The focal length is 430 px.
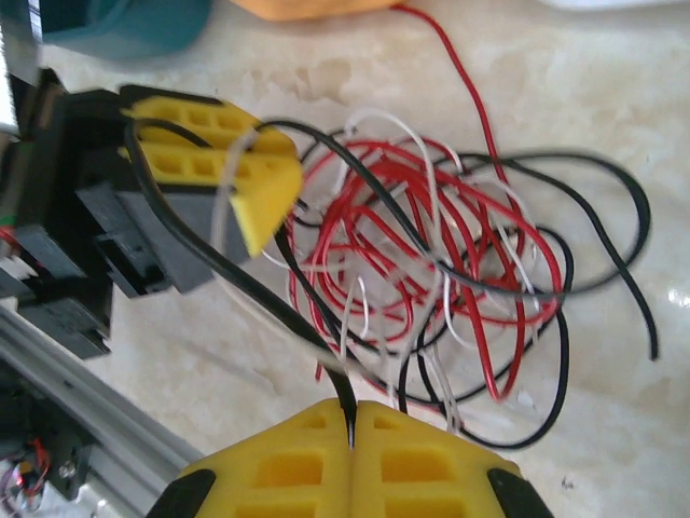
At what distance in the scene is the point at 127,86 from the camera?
16.4 centimetres

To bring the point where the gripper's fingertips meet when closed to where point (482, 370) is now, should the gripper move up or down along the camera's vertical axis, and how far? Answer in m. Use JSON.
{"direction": "down", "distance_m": 0.020}

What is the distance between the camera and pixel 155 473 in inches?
13.40

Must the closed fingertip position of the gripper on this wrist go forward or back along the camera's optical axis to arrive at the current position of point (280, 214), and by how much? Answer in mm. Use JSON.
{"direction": "forward", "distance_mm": 75}

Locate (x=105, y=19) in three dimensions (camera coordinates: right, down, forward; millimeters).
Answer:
(-141, -143, 246)

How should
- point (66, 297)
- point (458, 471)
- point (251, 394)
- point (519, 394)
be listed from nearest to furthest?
point (458, 471), point (66, 297), point (519, 394), point (251, 394)

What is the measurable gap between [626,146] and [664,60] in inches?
1.44

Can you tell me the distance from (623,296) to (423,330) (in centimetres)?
9.4

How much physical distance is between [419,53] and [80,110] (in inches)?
6.56

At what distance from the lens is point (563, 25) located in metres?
0.196

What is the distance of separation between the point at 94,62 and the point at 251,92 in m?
0.179

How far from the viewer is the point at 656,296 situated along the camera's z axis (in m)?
0.184

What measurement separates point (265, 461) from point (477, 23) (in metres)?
0.226

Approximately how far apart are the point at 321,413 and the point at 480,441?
0.169 m

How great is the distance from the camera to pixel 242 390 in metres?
0.295

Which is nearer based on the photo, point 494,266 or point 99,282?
point 99,282

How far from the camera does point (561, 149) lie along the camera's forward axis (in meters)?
0.199

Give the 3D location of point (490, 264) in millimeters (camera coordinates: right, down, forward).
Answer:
(73, 1, 215)

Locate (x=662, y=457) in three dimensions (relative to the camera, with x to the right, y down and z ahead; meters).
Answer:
(0.140, 0.085, 0.185)

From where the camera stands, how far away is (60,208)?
0.128m

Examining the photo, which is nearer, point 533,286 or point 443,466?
point 443,466

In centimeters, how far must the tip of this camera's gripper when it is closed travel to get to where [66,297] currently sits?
9.9

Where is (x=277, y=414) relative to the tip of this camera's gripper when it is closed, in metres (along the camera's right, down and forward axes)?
(-0.046, 0.065, 0.188)

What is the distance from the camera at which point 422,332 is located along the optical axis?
0.227 metres

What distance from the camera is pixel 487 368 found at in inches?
7.84

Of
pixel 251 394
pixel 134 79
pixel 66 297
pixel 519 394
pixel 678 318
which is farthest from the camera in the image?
pixel 134 79

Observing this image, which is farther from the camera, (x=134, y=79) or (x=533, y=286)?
(x=134, y=79)
